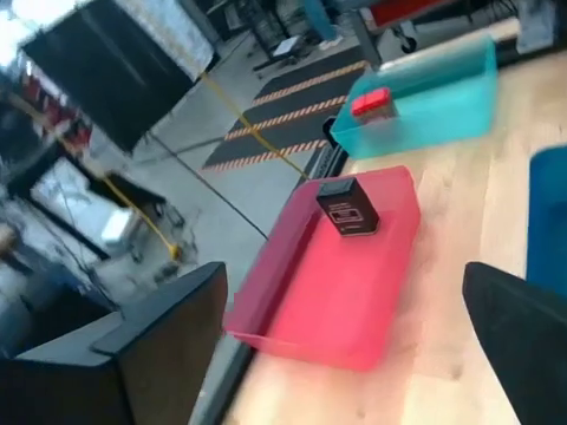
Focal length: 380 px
With the spot at pixel 382,374 set to zero depth, the spot at pixel 436,157 sits at 183 millimeters.
The range from the camera to the spot at pixel 32,132 is 2740 millimeters.
The distance from the camera to the spot at pixel 357,125 exceeds that to the spot at pixel 510,135 by 172 millimeters.
Measured point to point, the spot at pixel 318,228 and the spot at pixel 382,374 are 266 millimeters apart.
Taking depth into account, the spot at pixel 436,157 and the spot at pixel 510,135 are 103 millimeters apart.
The spot at pixel 17,235 lies at roughly 2514 millimeters from the camera.
Looking through the camera, the spot at pixel 318,228 is about 599 millimeters away.
Measured in 3D, the distance from the spot at pixel 32,132 to the spot at pixel 357,125 is 2794 millimeters.
